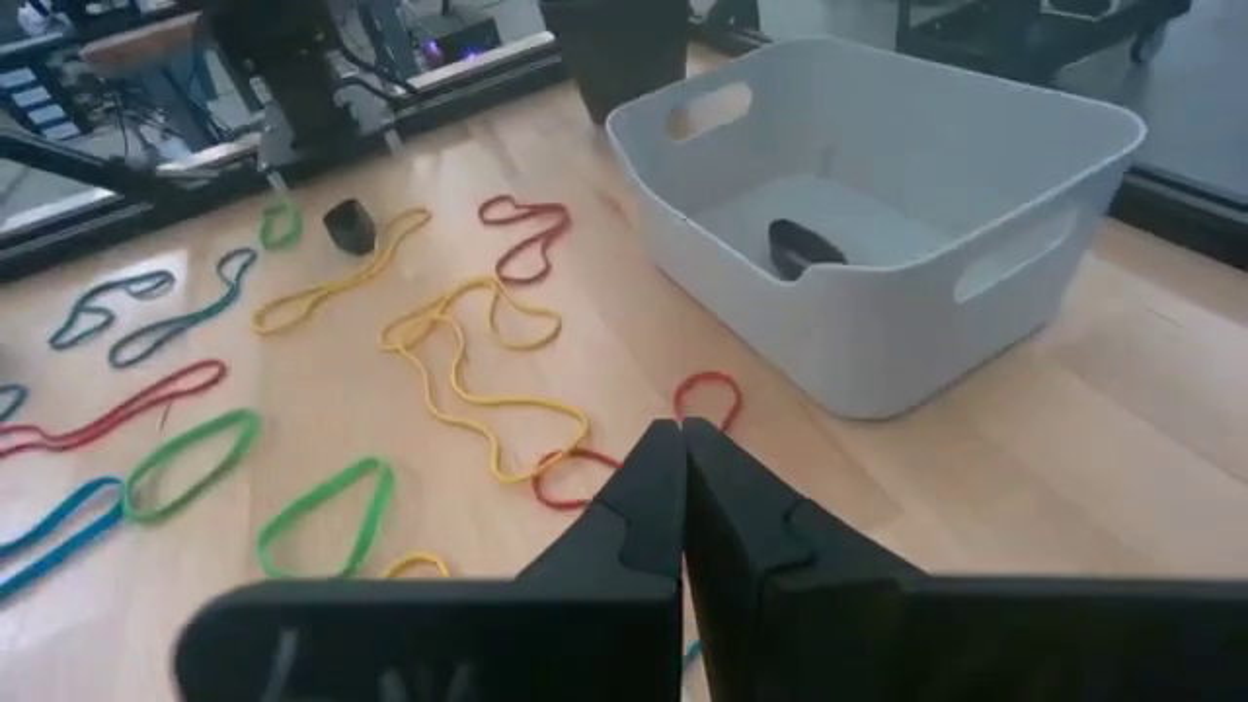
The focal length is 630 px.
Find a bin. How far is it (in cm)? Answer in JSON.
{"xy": [880, 195], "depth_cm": 35.3}
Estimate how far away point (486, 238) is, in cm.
42.5
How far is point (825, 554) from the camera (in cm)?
6.2
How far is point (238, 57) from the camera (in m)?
0.509
